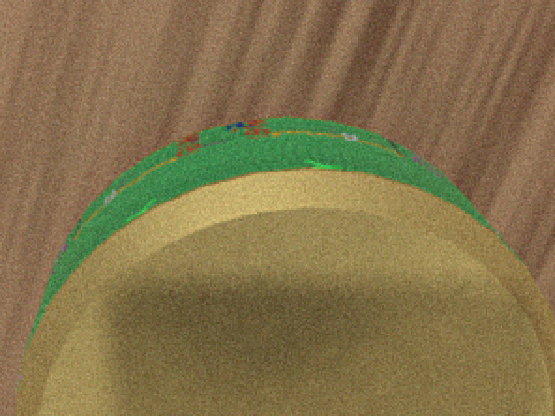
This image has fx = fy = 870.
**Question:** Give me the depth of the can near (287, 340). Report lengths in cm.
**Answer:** 12.5

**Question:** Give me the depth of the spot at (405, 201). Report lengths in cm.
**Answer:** 12.1

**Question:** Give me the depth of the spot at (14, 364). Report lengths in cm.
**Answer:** 16.1

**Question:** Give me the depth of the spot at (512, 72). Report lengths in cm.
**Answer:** 15.0

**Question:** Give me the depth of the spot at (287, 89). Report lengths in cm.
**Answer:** 14.7

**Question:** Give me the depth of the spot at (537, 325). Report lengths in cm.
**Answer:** 12.9

